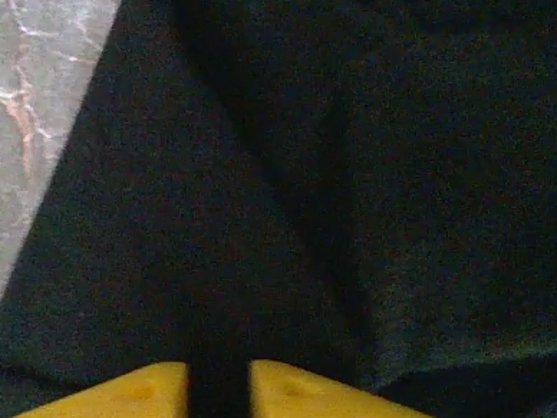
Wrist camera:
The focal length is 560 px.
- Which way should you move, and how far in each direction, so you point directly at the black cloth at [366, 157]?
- 2.0 centimetres right, 4.1 centimetres up
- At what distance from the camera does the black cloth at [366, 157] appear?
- 7.6 centimetres
